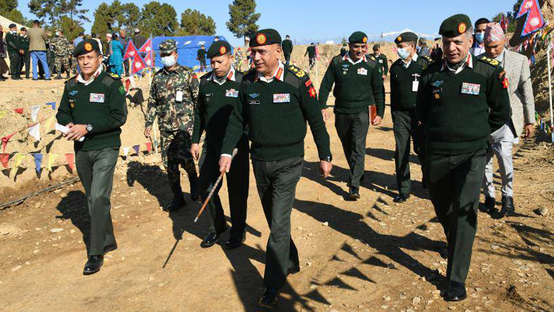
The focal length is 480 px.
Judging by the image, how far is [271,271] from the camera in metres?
4.34

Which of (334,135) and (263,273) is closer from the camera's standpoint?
(263,273)

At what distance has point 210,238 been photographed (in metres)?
6.05

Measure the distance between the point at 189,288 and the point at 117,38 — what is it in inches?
586

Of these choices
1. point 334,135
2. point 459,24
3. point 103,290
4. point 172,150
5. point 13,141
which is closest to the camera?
point 459,24

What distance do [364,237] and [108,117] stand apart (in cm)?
341

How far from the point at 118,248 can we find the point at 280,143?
3011 millimetres

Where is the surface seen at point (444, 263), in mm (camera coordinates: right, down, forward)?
(1796, 1146, 5094)

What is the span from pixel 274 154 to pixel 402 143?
3.55 metres

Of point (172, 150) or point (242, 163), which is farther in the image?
point (172, 150)

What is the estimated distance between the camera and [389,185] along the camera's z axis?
8.30 metres

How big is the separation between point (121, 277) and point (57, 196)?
4.03 meters

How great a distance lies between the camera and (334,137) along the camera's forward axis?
12.9m

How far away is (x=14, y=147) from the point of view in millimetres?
9961

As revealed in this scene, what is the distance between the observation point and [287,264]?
4.44 metres

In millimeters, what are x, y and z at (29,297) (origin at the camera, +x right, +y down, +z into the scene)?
(-2569, 1470, 4938)

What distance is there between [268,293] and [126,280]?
5.96ft

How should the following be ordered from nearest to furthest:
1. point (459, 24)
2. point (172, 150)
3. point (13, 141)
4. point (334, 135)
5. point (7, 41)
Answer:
point (459, 24) → point (172, 150) → point (13, 141) → point (334, 135) → point (7, 41)

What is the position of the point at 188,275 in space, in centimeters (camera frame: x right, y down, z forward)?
(-98, 131, 523)

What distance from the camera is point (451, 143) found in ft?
14.2

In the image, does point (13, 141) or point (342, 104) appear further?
point (13, 141)

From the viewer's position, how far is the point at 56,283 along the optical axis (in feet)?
17.2

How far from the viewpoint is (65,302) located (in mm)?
4770
